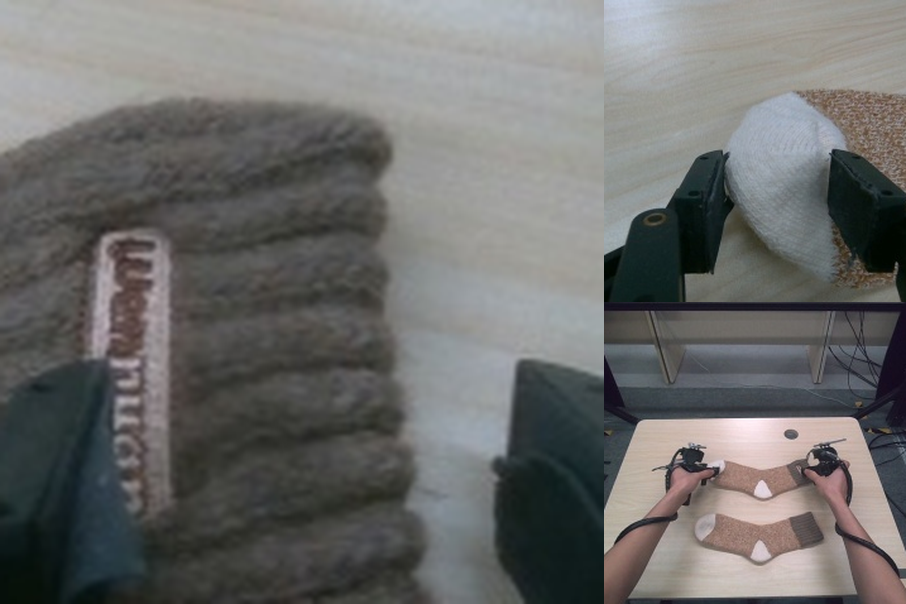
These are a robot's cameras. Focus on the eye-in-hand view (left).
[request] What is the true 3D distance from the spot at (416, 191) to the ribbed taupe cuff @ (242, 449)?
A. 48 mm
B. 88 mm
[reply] A
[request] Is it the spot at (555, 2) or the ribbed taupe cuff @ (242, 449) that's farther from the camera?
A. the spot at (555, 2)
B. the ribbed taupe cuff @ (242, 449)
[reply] A
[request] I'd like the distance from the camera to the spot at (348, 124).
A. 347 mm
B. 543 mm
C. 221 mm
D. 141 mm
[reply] D
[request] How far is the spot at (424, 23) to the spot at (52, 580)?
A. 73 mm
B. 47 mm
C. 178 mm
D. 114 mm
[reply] D
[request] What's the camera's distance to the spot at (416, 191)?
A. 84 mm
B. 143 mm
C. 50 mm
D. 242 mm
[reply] B
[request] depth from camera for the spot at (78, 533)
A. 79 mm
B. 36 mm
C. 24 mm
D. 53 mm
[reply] A
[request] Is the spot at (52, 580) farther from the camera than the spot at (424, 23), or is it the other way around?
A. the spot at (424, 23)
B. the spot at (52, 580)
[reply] A
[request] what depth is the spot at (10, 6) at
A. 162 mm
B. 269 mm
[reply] A
